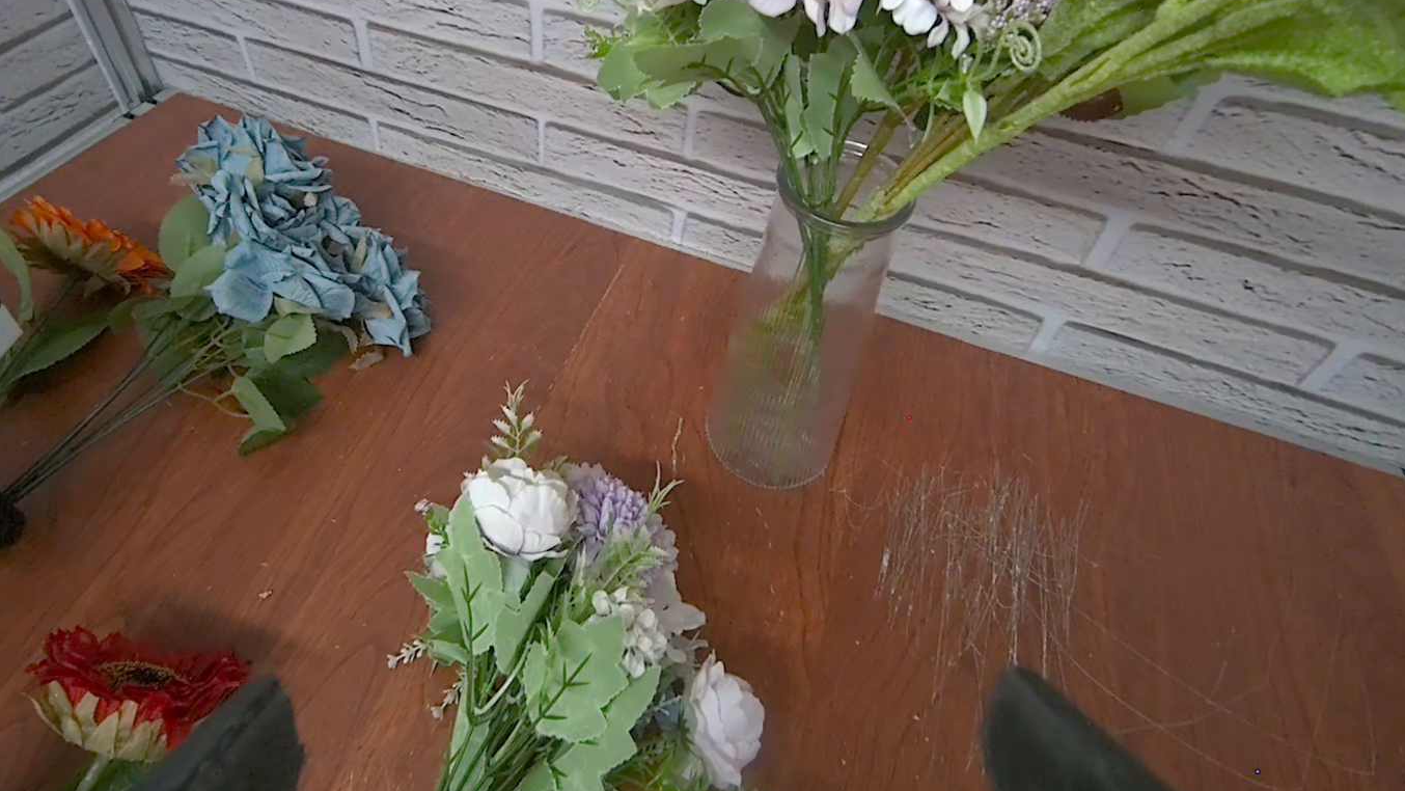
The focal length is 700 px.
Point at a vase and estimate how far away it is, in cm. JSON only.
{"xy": [800, 333], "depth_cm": 38.3}
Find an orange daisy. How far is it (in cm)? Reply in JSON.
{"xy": [74, 246], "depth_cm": 49.2}
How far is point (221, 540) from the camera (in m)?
0.42
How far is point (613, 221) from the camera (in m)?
0.65
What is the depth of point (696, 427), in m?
0.49
